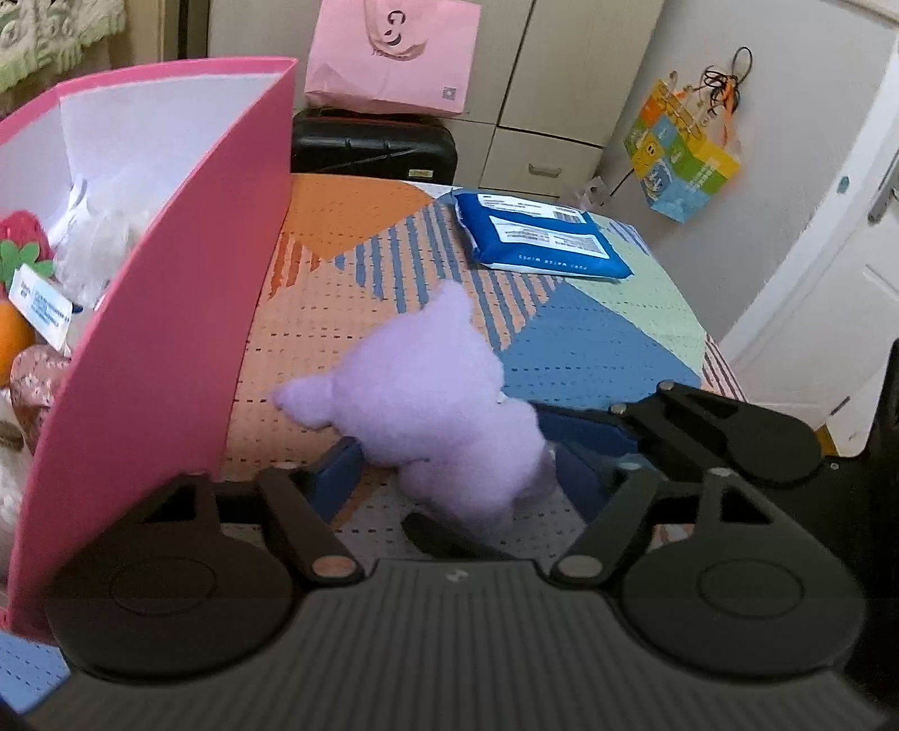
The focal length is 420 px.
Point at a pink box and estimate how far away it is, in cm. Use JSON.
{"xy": [201, 132], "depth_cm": 21.9}
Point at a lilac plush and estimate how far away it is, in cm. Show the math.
Pixel: (416, 392)
Endpoints: (364, 338), (488, 532)
Apparent size = √((488 − 364)² + (532 − 338)²) = 230 px
True size ≈ 9.1 cm
Distance = focal length × true size ÷ apparent size = 420 × 9.1 ÷ 230 = 16.6 cm
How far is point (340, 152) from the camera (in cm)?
70.3
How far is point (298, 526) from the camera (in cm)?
7.0
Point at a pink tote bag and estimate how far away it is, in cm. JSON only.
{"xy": [407, 59], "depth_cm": 66.5}
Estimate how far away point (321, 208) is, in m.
0.286
